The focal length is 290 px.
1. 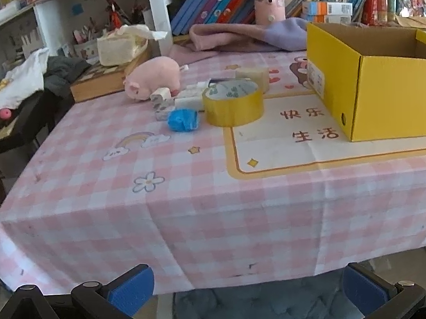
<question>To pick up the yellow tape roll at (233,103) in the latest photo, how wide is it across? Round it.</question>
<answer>9 centimeters.</answer>
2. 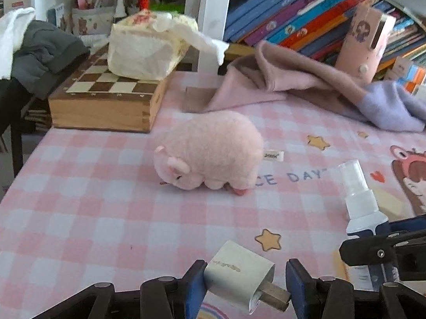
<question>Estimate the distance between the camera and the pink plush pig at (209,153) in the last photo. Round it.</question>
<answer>26 centimeters.</answer>
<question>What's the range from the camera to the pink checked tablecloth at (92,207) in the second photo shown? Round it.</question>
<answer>26 centimeters.</answer>
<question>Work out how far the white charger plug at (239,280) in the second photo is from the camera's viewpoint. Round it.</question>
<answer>13 centimeters.</answer>
